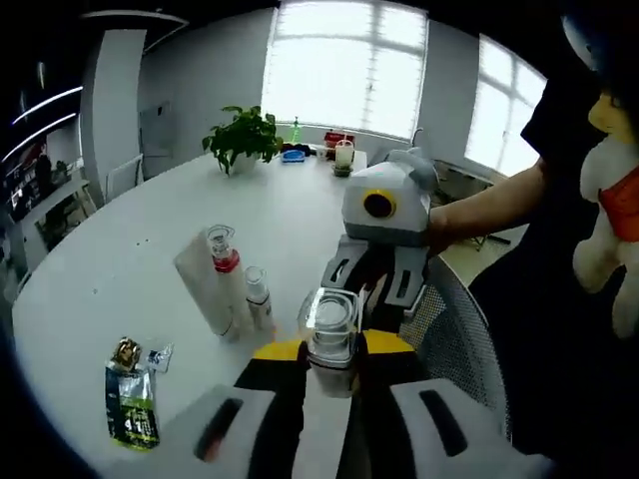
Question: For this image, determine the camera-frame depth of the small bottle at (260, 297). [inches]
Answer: Roughly 10.3 inches.

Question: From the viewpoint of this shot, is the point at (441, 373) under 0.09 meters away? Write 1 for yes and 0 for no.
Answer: 0

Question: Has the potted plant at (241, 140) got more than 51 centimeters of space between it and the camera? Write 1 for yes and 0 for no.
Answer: 1

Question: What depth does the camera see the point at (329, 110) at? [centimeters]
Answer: About 205.9 centimeters.

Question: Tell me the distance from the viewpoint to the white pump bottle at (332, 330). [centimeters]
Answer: Depth: 10.5 centimeters.

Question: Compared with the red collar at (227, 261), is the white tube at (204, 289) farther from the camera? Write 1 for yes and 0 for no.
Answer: 0

